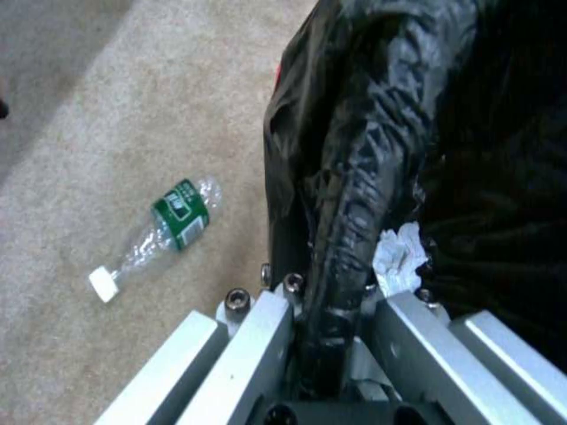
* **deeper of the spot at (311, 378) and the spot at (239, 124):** The spot at (239, 124)
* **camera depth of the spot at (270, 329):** 9.2 centimetres
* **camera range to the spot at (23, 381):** 31.1 centimetres
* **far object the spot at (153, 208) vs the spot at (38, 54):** The spot at (38, 54)
